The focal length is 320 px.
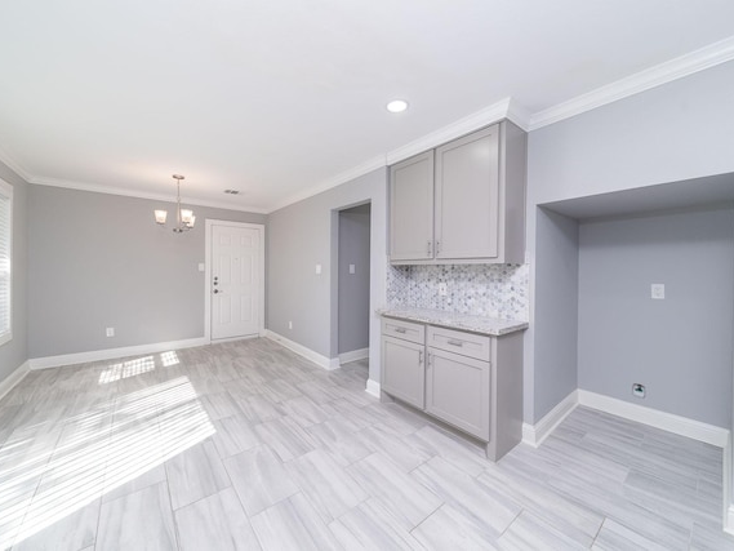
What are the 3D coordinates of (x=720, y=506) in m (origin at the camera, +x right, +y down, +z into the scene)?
(1.97, 1.28, 1.71)

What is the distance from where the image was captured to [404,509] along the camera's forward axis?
69.1 inches

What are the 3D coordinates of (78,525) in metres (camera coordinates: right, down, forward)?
(-1.49, 1.29, 1.68)

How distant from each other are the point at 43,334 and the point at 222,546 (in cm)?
429

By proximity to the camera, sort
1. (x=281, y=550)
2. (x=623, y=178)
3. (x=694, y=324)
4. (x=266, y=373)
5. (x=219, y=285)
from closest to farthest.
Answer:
(x=281, y=550)
(x=623, y=178)
(x=694, y=324)
(x=266, y=373)
(x=219, y=285)

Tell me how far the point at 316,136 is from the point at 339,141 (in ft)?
0.72

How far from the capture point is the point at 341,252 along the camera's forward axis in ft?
14.2

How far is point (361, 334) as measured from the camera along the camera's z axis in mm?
4621

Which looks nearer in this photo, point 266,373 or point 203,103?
point 203,103

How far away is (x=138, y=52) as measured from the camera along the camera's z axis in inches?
68.3

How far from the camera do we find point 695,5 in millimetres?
1371

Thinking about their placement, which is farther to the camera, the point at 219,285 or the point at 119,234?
the point at 219,285

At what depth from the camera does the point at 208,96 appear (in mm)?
2153

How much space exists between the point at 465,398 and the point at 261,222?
475 cm

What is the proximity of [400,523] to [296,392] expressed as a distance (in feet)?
6.32

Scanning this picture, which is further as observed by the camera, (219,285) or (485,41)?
(219,285)

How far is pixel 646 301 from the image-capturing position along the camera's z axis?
2.61 m

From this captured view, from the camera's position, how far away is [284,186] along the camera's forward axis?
434cm

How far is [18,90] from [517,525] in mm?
3991

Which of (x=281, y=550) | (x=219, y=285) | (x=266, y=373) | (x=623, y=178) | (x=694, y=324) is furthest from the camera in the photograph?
(x=219, y=285)

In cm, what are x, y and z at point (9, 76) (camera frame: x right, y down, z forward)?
(-217, -121, 199)

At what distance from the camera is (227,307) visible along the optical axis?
18.0ft

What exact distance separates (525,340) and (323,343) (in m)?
2.62
